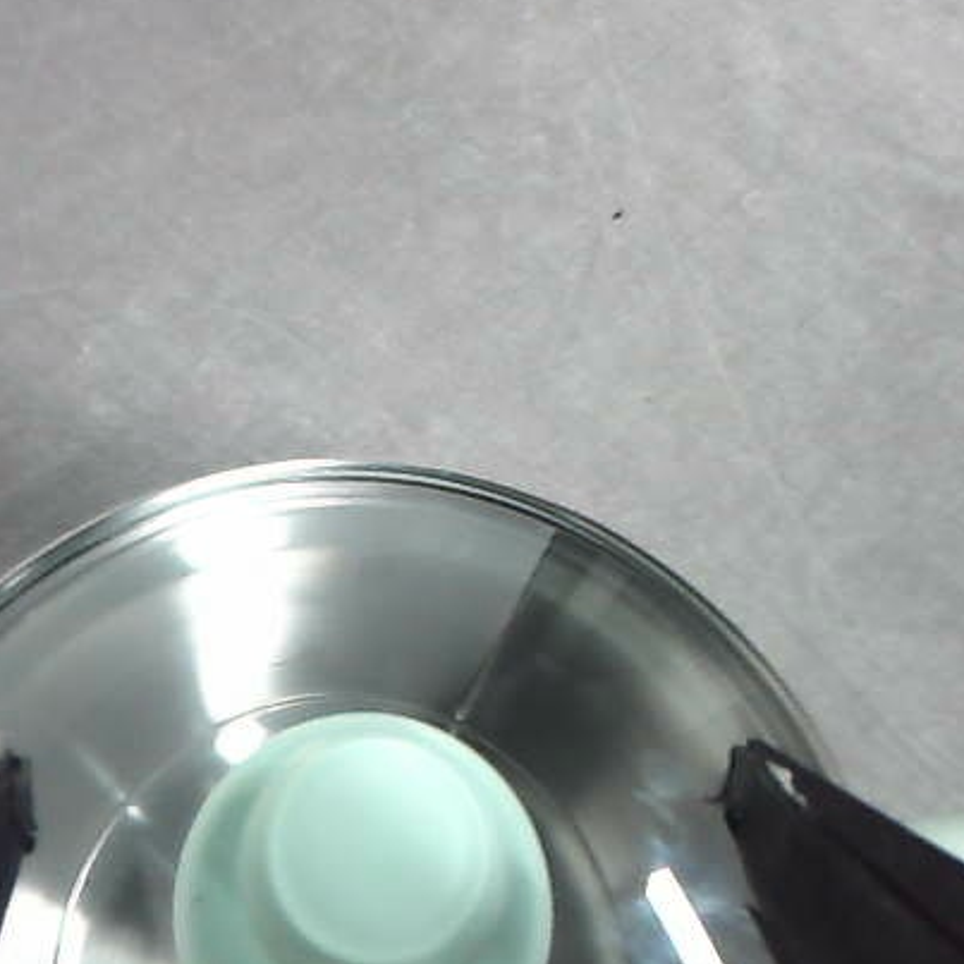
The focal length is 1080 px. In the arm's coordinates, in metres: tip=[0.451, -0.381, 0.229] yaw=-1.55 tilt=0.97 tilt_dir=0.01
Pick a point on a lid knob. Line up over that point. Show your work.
Lid knob: pixel (364, 905)
Spot straight below the gripper: (389, 799)
Error right in the image ≈ -0.003 m
Error up in the image ≈ -0.011 m
Image right, in the arm's axes = (cos(yaw), sin(yaw)) = (cos(-1.55), sin(-1.55)) = (0.021, -1.000)
Image up, in the arm's axes = (-sin(yaw), cos(yaw)) = (1.000, 0.021)
Move = error right × image right + error up × image up = -0.003 × (0.021, -1.000) + (-0.011) × (1.000, 0.021) = (-0.011, 0.003) m
Goal = tip + move = (0.451, -0.381) + (-0.011, 0.003) = (0.440, -0.378) m
Length of the move = √((-0.011)² + 0.003²) = 0.011 m
Lined up to begin with (within 0.02 m)? 0.011 < 0.02, so yes
